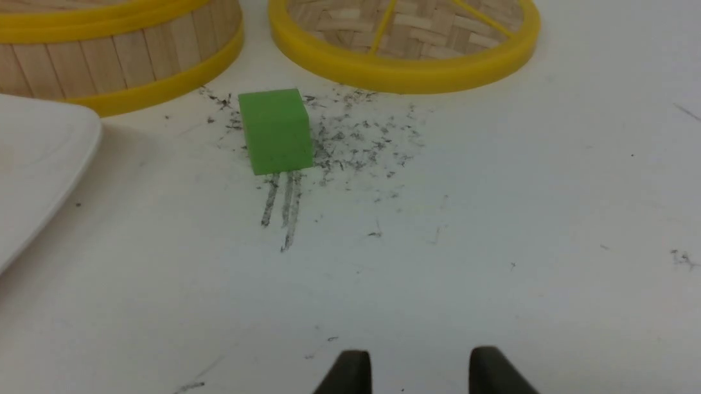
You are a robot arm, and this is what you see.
how wide would u say the cube is
Measure in cm. Just the number. -> 3.6
